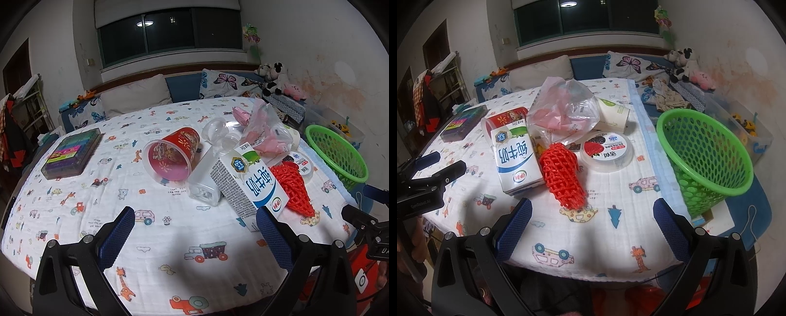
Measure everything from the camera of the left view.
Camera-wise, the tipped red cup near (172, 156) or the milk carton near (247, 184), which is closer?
The milk carton is closer.

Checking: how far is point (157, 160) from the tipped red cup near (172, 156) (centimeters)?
Around 3.9 centimeters.

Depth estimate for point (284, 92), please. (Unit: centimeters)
It's about 104.5 centimeters away.

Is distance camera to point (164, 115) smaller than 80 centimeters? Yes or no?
Yes

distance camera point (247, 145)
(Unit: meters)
Point (247, 145) sits about 0.202 meters away.

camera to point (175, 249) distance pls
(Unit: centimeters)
Looks like 18.0 centimeters.

